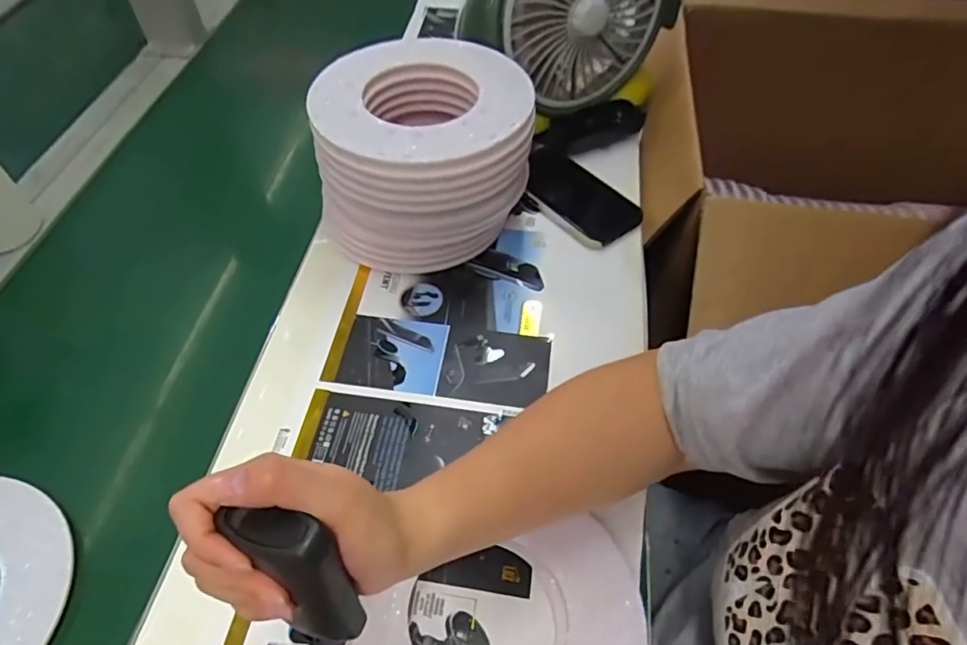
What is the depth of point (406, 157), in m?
0.464
